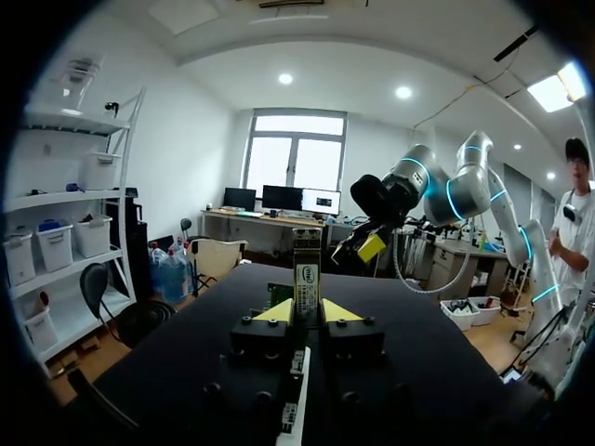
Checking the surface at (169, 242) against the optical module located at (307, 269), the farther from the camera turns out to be the surface at (169, 242).
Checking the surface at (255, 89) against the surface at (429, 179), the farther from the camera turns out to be the surface at (255, 89).
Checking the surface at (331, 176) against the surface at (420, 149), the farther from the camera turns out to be the surface at (331, 176).
